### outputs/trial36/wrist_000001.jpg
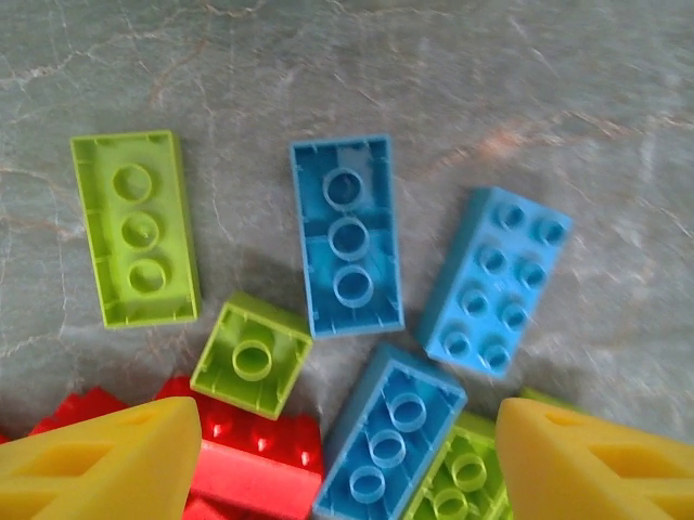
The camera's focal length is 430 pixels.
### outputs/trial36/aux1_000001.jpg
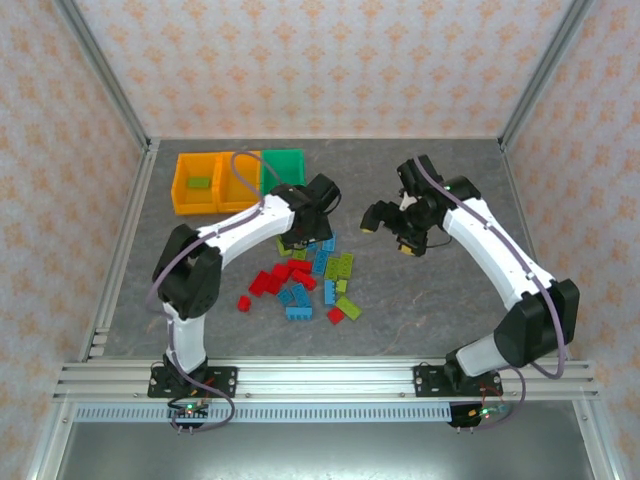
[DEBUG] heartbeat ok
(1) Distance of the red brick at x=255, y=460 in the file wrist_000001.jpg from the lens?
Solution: About 5.6 inches.
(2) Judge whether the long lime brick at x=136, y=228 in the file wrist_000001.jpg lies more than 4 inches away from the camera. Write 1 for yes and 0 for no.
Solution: 1
